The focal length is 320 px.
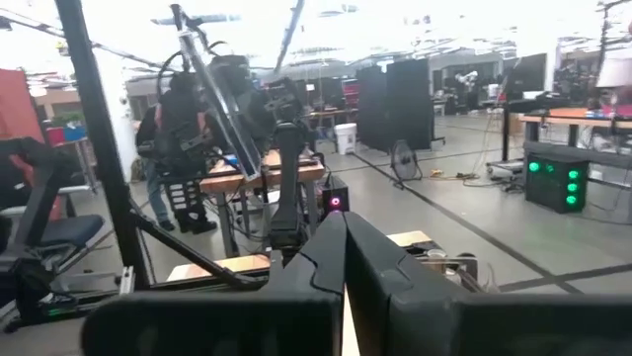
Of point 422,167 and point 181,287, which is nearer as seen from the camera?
point 181,287

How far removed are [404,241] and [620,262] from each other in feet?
7.579

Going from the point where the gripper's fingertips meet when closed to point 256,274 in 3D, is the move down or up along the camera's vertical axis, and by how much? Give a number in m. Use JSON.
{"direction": "down", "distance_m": 0.229}

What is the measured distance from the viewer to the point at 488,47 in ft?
16.995

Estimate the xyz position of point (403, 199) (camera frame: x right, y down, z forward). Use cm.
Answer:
(108.4, 28.5, 389.3)

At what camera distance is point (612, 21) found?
3.085m

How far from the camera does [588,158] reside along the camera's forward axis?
299.1 centimetres

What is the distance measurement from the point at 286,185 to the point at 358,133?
200.99 inches

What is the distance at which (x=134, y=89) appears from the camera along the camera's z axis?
13.906 ft

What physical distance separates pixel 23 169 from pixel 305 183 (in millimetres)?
2121

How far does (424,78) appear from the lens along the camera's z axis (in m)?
5.137

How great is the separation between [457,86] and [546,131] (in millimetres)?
1997

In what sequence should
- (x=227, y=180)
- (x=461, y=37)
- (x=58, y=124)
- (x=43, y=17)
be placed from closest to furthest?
(x=227, y=180) < (x=43, y=17) < (x=58, y=124) < (x=461, y=37)

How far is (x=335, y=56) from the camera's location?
516.6 centimetres

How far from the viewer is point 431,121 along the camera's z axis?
528.1cm

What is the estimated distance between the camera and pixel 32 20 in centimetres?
342.6

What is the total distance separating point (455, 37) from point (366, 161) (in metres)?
2.506

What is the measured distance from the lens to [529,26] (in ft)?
14.943

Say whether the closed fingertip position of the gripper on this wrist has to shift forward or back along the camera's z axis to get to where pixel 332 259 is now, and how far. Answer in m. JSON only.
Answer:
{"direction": "back", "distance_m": 0.039}

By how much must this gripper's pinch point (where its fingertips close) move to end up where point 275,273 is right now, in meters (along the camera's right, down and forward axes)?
(-0.107, 0.218, 0.664)

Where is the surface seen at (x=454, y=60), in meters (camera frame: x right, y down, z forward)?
(2.336, -1.917, 5.277)

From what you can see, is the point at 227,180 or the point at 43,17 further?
the point at 43,17

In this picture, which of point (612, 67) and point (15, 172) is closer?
point (15, 172)

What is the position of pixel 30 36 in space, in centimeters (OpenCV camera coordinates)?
(-323.3, -158.5, 358.2)

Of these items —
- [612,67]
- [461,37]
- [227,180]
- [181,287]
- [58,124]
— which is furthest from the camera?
[461,37]

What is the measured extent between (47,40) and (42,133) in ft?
5.565

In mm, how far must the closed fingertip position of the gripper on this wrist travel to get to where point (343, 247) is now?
32
